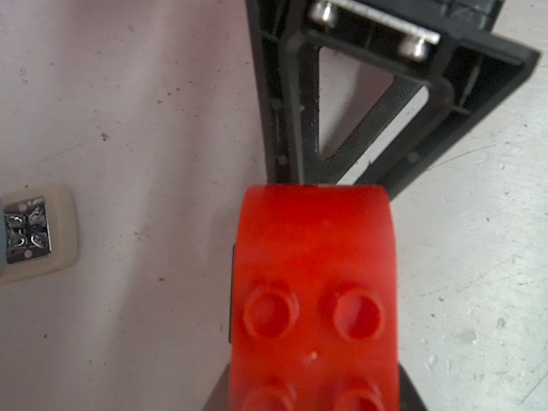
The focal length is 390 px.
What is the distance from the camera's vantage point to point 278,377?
0.073m

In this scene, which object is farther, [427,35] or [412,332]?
[412,332]

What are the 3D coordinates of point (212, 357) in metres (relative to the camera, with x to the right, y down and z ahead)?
(-0.028, 0.066, 0.193)

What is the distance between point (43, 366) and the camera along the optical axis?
20.4cm

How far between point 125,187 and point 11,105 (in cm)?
7.8

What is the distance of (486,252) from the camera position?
0.583ft

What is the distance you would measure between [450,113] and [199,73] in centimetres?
14.3

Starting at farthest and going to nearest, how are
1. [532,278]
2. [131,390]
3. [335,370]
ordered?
[131,390] > [532,278] > [335,370]

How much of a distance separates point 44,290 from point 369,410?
187 mm

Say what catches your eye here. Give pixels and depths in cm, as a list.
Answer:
- red curved brick (315, 294): 7.2 cm

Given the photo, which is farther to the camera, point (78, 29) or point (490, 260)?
point (78, 29)

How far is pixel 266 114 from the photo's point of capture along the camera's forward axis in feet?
0.351

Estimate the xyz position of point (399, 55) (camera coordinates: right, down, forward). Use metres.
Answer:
(0.031, -0.034, 0.088)

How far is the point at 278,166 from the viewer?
0.122 meters

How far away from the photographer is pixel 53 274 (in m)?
0.206

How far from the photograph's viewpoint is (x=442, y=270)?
18.0cm

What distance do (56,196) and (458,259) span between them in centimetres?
19.5

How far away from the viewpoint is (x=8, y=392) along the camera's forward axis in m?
0.206
